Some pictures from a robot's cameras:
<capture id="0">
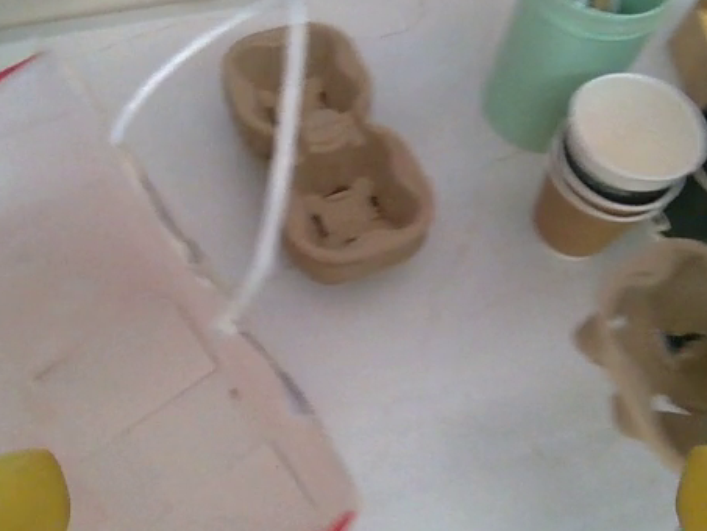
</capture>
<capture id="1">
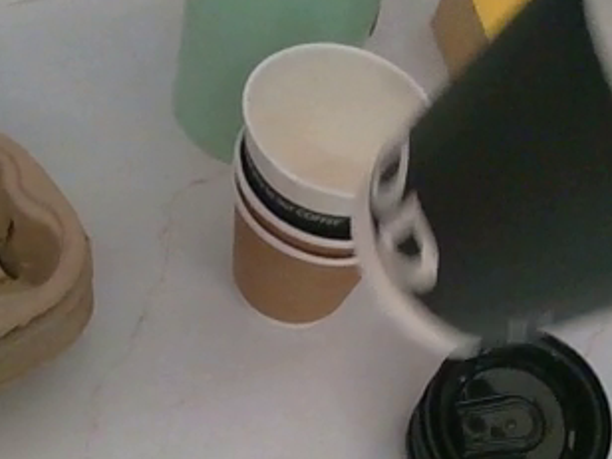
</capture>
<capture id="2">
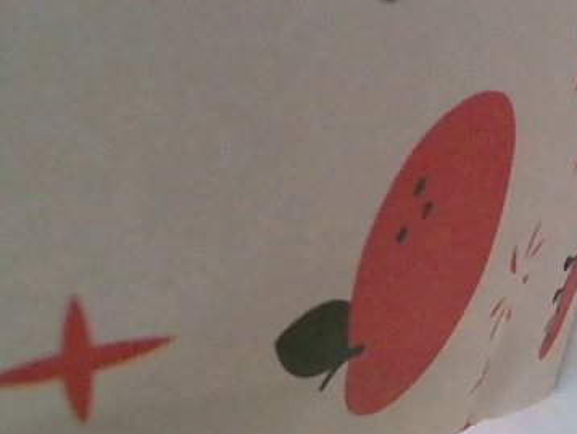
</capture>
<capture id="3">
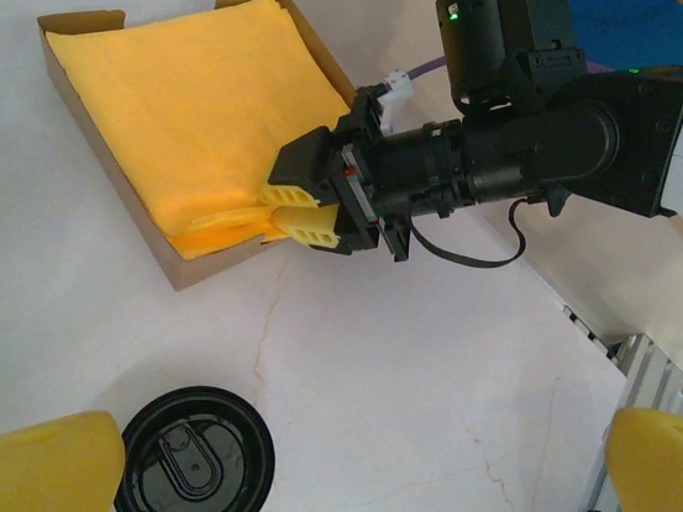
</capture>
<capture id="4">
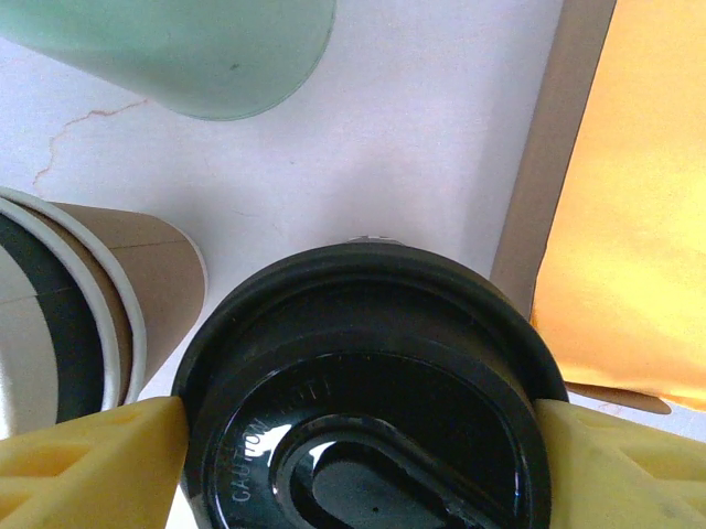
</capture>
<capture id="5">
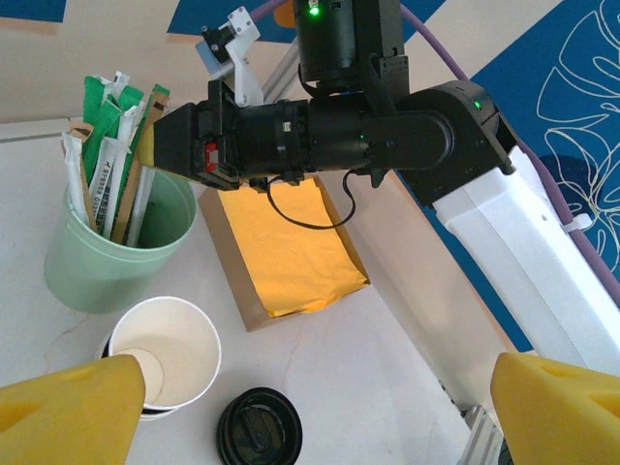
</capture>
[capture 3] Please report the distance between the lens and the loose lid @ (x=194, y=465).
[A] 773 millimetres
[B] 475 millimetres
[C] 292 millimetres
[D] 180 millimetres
C
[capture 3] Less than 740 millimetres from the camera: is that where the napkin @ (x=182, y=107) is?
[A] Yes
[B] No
A
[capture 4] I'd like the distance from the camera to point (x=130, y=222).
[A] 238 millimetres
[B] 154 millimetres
B
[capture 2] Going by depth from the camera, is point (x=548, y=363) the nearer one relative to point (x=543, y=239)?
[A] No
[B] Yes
A
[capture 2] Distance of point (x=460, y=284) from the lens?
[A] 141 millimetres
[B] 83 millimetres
B
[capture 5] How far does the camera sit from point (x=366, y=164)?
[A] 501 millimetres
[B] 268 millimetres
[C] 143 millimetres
B
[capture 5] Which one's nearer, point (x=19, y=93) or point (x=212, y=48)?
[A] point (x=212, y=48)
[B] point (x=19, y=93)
A
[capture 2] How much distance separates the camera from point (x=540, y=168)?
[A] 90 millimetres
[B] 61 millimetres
A
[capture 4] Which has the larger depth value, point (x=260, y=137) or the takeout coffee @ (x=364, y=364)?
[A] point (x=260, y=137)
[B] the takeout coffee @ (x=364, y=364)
A
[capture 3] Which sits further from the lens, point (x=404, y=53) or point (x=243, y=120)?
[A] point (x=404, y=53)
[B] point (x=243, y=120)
A
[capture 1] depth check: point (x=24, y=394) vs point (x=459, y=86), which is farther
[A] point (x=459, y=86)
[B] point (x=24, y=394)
B
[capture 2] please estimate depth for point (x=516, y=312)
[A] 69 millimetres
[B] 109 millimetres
B
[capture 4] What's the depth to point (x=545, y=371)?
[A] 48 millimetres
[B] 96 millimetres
B
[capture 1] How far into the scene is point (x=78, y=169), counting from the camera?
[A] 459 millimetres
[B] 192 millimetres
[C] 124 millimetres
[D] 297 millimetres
A
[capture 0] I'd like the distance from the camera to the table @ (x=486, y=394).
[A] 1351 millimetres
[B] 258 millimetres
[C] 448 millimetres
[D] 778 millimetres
C
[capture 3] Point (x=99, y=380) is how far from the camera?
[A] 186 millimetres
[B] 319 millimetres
B
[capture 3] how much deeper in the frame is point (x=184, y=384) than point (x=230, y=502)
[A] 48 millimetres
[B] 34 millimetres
A
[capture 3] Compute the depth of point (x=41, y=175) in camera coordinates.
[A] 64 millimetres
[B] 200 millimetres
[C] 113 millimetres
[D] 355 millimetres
D
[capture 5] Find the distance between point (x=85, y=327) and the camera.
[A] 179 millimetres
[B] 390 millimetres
B
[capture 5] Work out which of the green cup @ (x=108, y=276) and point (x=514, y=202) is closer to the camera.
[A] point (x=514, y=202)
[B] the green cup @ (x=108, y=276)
A
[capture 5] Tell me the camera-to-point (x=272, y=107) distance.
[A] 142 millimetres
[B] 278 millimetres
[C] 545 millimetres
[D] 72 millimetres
B
